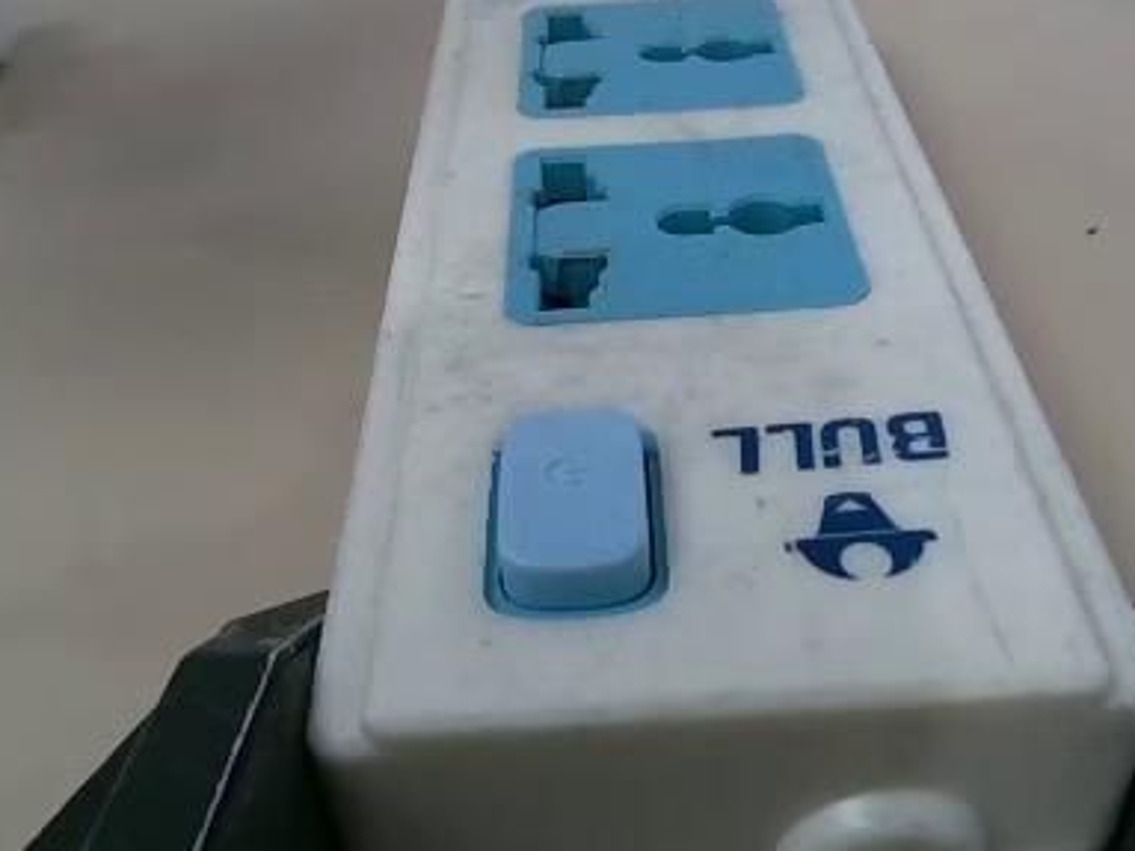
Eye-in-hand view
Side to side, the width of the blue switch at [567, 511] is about 12mm.
